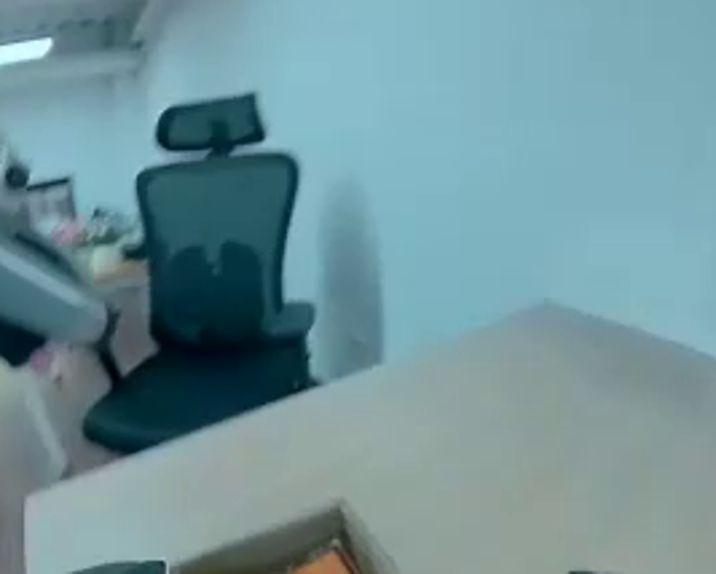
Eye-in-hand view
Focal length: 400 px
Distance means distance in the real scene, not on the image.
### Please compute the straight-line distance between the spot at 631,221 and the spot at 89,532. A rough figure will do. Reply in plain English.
Around 87 cm, point to point.

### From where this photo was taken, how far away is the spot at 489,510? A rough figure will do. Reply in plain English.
I'd estimate 30 cm.

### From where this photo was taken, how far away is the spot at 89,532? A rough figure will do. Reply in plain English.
Estimated at 29 cm.

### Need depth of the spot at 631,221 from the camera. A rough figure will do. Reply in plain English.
Approximately 63 cm.

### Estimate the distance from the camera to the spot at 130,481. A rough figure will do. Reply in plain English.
35 cm from the camera.

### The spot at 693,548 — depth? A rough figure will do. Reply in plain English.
It's roughly 23 cm from the lens.

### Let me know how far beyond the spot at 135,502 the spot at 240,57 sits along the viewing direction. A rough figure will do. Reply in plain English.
by 118 cm

